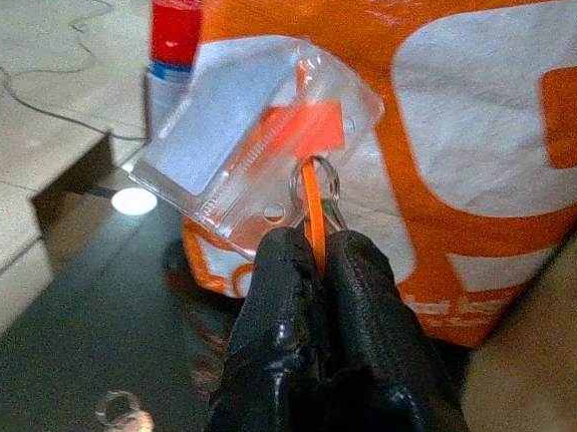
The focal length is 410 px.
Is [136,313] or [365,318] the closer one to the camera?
[365,318]

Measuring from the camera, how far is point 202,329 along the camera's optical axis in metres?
0.338

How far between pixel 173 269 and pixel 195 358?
100 millimetres

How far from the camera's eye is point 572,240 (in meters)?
0.268

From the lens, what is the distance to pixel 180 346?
1.062ft

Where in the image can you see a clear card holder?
(245, 126)

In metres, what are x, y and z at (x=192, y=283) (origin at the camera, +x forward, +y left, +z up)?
(0.375, 0.090, -0.062)

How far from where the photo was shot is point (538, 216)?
0.245m

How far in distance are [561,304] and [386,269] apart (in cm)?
22.0

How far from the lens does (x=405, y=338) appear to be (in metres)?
0.063

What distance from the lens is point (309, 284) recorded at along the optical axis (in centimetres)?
7.1

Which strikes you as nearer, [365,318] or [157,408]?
[365,318]

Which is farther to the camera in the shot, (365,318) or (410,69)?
(410,69)

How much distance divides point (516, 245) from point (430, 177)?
0.078m

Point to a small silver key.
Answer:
(123, 427)

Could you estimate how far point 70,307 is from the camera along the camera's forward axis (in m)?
0.343

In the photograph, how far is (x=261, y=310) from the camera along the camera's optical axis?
6.6 centimetres

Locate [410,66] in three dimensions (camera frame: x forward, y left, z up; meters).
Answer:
(0.209, -0.063, 0.078)

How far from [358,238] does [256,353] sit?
37 millimetres
